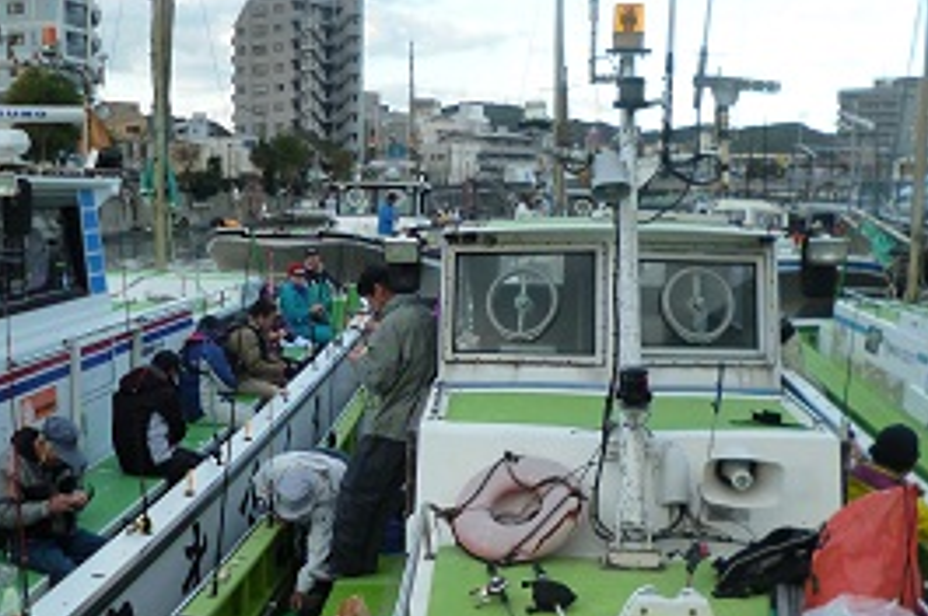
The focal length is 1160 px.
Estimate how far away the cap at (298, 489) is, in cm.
520.0
